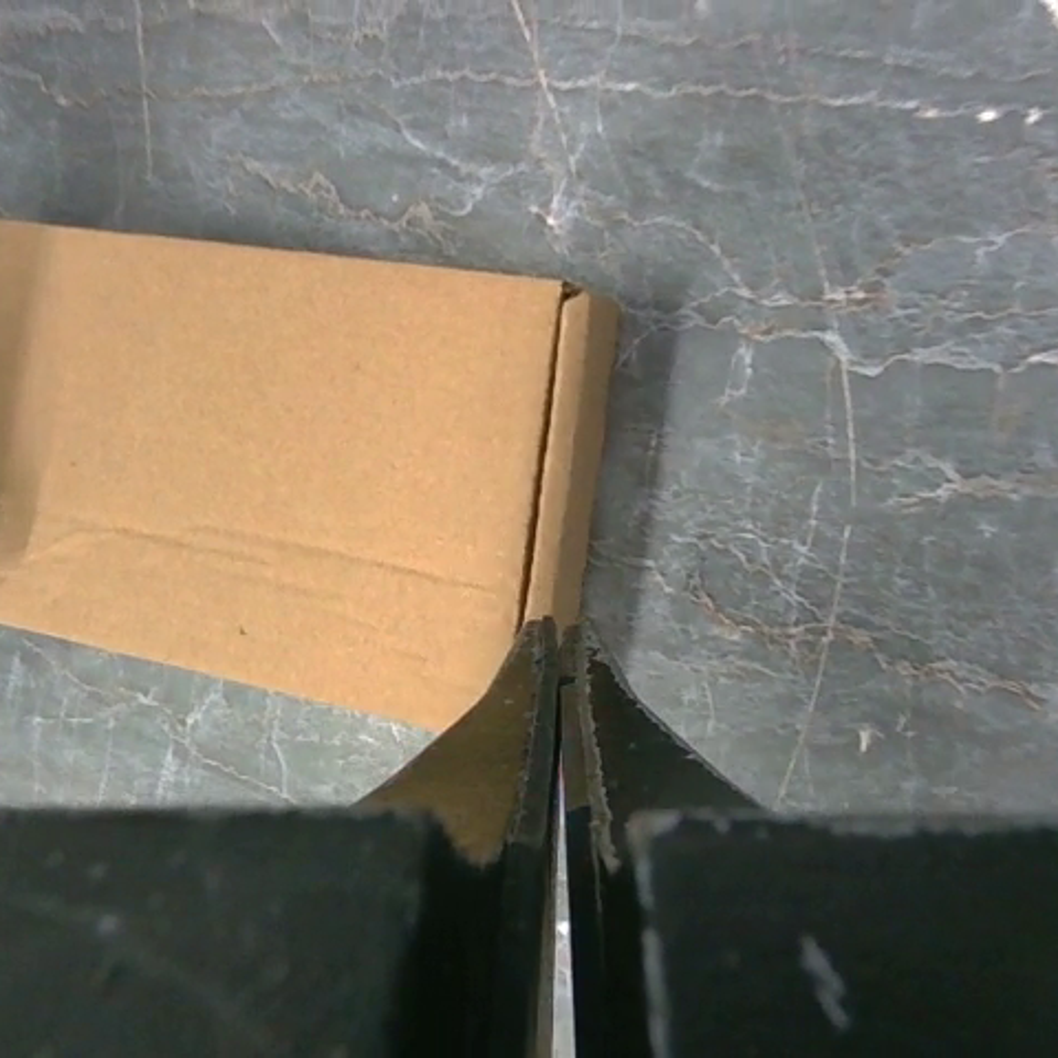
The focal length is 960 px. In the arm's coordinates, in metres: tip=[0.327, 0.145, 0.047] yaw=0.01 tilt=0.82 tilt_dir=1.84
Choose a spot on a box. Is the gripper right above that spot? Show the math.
Box: pixel (274, 439)
Where the gripper would land: (616, 597)
Error right in the image ≈ -0.059 m
Error up in the image ≈ 0.032 m
Image right, in the arm's axes = (cos(yaw), sin(yaw)) = (cos(0.01), sin(0.01)) = (1.000, 0.010)
Image up, in the arm's axes = (-sin(yaw), cos(yaw)) = (-0.010, 1.000)
Move = error right * image right + error up * image up = -0.059 * (1.000, 0.010) + 0.032 * (-0.010, 1.000) = (-0.059, 0.031) m
New position = tip + move = (0.327, 0.145) + (-0.059, 0.031) = (0.268, 0.176) m
Distance to move = sqrt((-0.059)^2 + 0.031^2) = 0.067 m
Lined up (within 0.02 m)? 0.067 >= 0.02, so no
